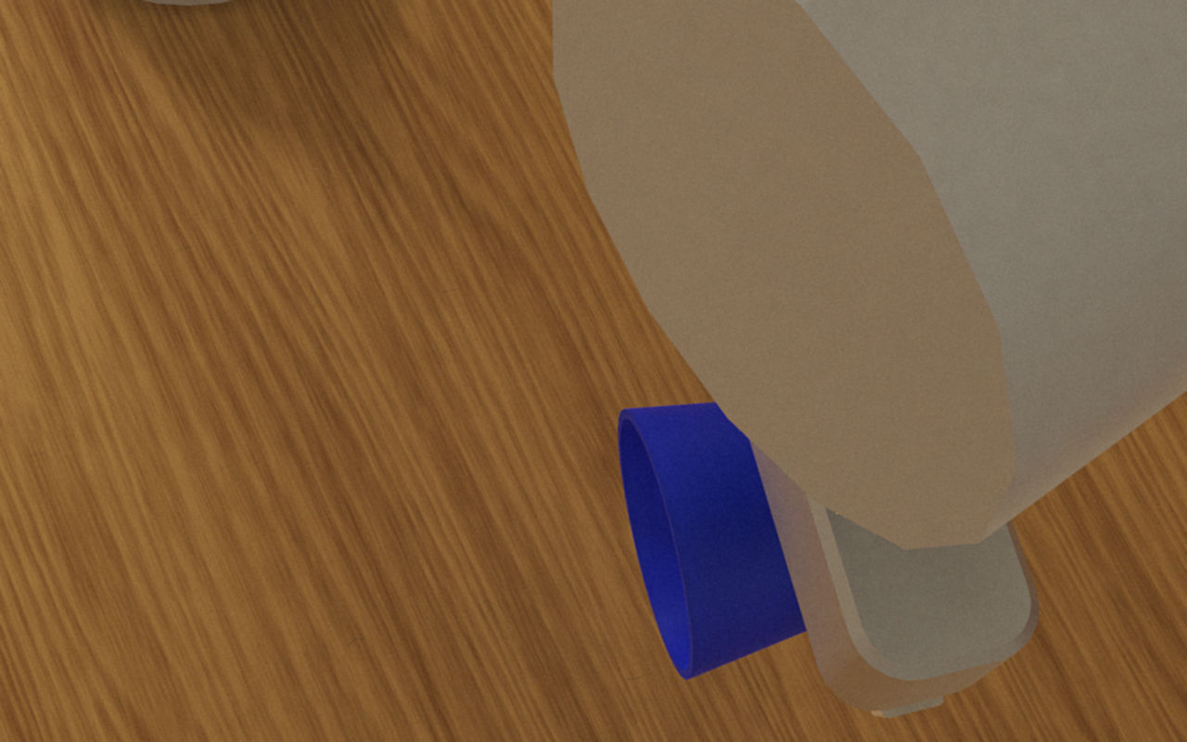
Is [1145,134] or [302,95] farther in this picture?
[302,95]

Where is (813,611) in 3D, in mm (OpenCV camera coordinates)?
(54, 59, 414)

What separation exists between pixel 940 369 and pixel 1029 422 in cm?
1.4

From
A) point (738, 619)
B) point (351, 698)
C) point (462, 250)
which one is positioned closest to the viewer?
point (738, 619)

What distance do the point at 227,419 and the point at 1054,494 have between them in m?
0.315

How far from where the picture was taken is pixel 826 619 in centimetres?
40.2

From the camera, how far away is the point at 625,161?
0.284 meters

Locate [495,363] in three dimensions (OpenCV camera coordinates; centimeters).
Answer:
(-3.7, -0.3, 63.8)

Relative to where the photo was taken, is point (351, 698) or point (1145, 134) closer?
point (1145, 134)

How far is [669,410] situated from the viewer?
500 mm

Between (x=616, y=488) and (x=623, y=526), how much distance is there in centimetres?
1.5

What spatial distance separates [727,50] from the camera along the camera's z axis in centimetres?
23.3

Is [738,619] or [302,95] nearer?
[738,619]

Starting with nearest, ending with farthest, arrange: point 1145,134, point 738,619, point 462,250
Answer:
point 1145,134
point 738,619
point 462,250

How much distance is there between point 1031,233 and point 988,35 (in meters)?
0.025

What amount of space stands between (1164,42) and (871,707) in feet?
0.759

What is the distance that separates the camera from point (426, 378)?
0.632 metres

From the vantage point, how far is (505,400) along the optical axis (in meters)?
0.634

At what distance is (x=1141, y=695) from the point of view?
635 millimetres

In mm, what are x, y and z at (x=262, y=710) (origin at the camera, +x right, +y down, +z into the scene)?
(-114, 117, 585)

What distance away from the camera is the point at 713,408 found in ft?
1.643

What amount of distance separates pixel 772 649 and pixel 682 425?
0.525ft

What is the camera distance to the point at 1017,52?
21.3 cm
